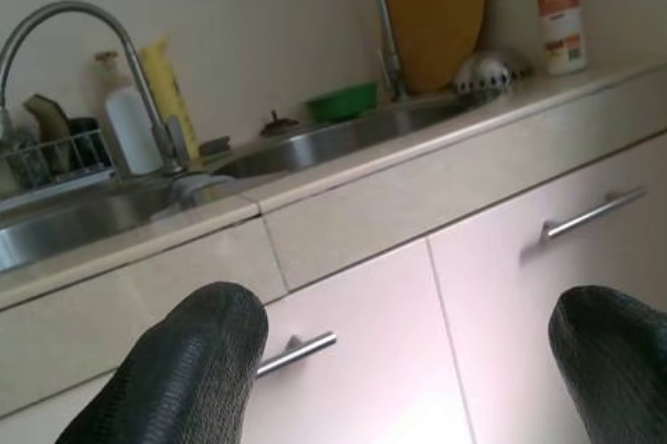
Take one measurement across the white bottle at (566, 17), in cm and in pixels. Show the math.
Real size: about 5.0 cm
Edges: (541, 21), (582, 15)
Apparent size = sqrt((582 - 541)^2 + (21 - 15)^2) = 41 px
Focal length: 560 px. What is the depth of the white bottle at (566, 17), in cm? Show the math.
Distance from the camera = focal length * real size / apparent size = 560 * 5.0 / 41 = 68.3 cm
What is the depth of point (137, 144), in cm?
86.2
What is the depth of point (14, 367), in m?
0.382
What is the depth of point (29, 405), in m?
0.394
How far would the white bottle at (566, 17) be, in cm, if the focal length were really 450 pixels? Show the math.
Distance from the camera = focal length * real size / apparent size = 450 * 5.0 / 41 = 54.9 cm
